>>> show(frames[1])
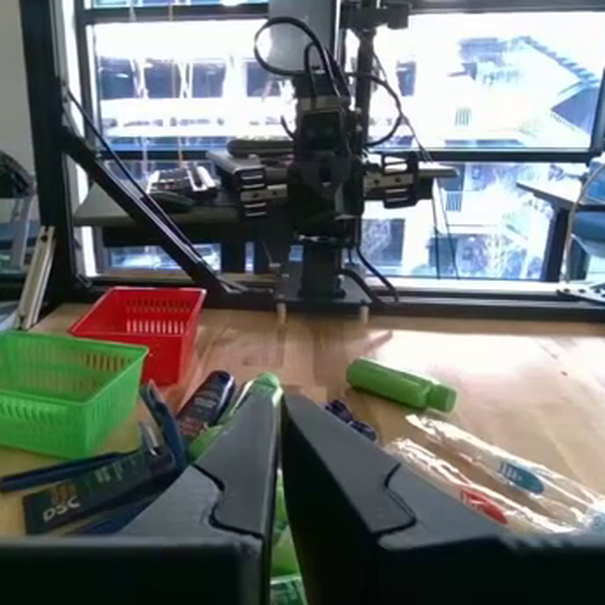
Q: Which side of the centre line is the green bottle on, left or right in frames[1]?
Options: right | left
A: right
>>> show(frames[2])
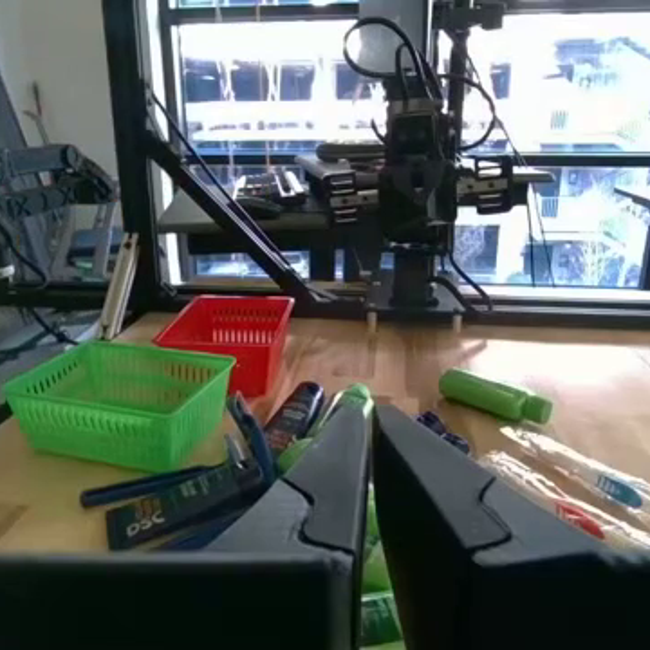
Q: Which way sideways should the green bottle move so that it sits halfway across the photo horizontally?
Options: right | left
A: left
